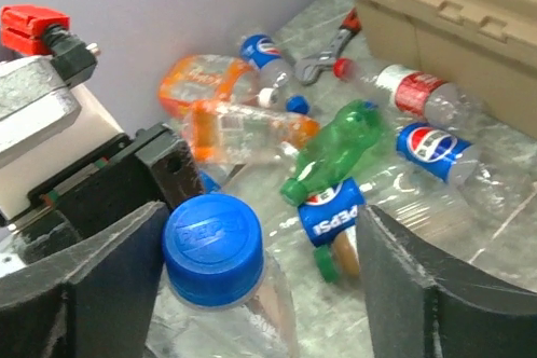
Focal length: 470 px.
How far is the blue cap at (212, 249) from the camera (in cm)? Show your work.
Physical span ≈ 3.3 cm
Edges: (206, 194), (220, 308)
Apparent span = √((220 - 206)² + (308 - 194)²) = 115 px
Distance = focal length × physical span / apparent span = 470 × 3.3 / 115 = 13.5 cm
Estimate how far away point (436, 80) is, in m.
0.571
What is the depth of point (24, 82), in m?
0.156
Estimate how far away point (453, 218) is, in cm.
52.0
